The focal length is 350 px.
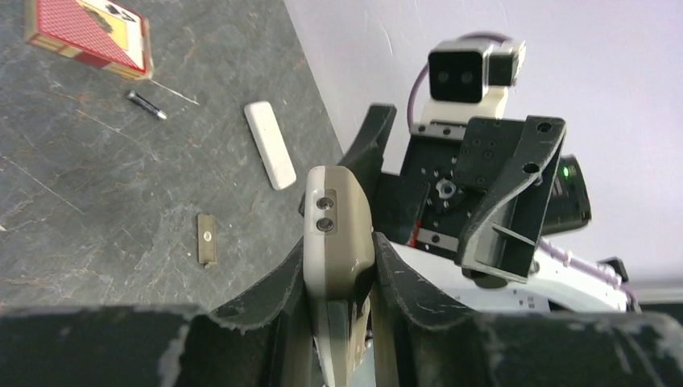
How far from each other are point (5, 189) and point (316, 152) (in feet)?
1.56

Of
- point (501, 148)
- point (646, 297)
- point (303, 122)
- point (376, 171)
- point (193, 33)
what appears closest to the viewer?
point (501, 148)

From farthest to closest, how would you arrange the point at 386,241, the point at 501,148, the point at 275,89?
the point at 275,89 → the point at 501,148 → the point at 386,241

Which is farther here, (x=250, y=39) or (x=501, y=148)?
(x=250, y=39)

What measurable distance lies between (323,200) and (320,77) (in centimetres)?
69.1

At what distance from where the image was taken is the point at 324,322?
0.11 m

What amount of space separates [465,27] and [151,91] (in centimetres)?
54.5

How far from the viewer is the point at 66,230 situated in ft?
0.93

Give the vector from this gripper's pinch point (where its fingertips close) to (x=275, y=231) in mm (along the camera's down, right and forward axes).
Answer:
(37, -105, 375)

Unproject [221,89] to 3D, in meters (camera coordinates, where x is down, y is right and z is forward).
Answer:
(-0.145, -0.173, 0.478)

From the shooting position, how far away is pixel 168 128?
390 millimetres

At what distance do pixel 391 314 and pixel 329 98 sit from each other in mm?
734

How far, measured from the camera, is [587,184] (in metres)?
0.69

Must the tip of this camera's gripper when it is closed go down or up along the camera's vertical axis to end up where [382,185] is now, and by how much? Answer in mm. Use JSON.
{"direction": "up", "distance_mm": 26}

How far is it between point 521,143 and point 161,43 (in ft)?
1.32

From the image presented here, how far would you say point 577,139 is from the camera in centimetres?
66.6

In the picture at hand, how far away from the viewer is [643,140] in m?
0.63

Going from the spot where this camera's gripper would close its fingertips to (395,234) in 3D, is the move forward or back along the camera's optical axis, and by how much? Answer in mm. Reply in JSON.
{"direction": "forward", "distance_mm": 99}

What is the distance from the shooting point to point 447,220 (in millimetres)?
249

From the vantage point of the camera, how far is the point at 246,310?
0.07 metres

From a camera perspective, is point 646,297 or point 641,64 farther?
point 646,297

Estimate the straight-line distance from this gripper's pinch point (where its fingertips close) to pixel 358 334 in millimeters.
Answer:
43

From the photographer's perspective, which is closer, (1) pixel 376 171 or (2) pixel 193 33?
(1) pixel 376 171

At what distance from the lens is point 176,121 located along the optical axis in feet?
1.31

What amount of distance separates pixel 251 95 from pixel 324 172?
46.4cm

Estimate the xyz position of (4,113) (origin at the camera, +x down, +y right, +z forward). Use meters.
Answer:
(-0.062, -0.260, 0.262)

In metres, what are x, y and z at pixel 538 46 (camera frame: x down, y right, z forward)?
(-0.266, 0.344, 0.620)
